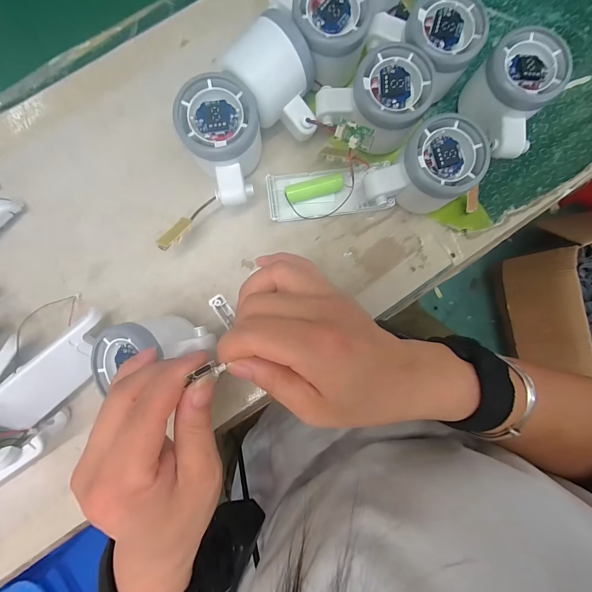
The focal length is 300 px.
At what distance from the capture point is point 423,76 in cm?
21.4

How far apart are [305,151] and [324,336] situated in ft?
0.645

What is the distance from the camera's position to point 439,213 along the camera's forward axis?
263mm

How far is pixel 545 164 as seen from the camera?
26.6 cm

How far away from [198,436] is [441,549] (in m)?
0.129

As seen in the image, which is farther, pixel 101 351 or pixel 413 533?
pixel 101 351

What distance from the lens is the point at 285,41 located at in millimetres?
209

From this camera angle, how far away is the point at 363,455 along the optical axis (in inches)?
8.69

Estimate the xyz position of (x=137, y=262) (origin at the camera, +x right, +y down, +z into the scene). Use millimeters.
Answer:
(-135, -28, 254)

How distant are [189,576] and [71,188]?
301 millimetres

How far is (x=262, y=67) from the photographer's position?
0.693 feet

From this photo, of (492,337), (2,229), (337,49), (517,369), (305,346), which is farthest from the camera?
(492,337)

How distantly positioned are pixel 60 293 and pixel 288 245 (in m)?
0.196

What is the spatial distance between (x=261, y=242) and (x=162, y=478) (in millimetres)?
180

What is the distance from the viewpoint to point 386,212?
260 mm

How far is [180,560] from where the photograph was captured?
15.3cm

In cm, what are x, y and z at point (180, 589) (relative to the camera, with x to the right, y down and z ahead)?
(-6.5, 16.5, 16.7)

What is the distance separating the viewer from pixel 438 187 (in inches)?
8.38

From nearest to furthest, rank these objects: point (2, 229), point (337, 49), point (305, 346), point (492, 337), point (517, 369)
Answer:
point (305, 346), point (517, 369), point (337, 49), point (2, 229), point (492, 337)

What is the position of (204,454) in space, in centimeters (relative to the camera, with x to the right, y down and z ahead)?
(-4.6, 8.1, 15.0)

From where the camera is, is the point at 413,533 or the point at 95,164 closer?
the point at 413,533

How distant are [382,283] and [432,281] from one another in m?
0.047

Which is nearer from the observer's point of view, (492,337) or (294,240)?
(294,240)
